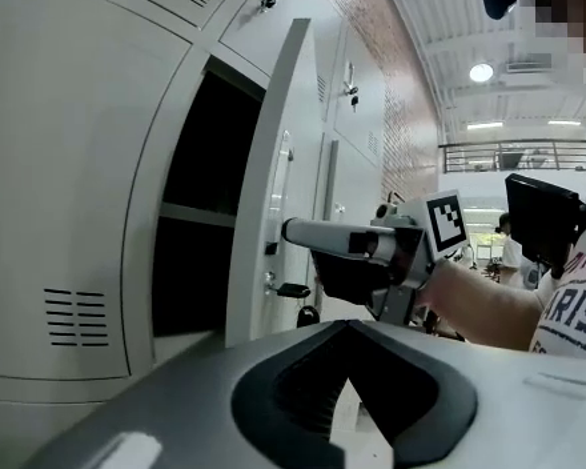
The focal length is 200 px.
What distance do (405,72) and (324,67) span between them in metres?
3.04

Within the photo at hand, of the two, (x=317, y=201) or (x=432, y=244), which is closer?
(x=432, y=244)

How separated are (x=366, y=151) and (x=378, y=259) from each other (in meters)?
0.49

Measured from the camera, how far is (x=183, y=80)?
0.21 meters

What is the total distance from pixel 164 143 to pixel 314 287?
339mm

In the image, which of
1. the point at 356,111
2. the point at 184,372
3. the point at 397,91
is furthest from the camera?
the point at 397,91

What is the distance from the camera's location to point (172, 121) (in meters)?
0.22

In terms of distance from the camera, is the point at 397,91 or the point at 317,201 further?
the point at 397,91

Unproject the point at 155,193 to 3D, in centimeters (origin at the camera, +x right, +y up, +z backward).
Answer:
(-15.8, 4.4, -21.5)

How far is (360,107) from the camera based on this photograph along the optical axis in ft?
1.68

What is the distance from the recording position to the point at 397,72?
6.238 ft

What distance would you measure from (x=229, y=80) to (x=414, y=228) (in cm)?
34.1

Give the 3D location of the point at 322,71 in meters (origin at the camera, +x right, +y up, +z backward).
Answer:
(0.052, 0.384, -0.391)

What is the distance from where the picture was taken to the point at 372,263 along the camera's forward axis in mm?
180

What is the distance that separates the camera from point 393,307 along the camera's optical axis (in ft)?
0.57

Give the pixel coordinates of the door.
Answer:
(268, 183)

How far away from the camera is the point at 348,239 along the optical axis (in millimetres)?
170

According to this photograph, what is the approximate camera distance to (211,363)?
0.07 m
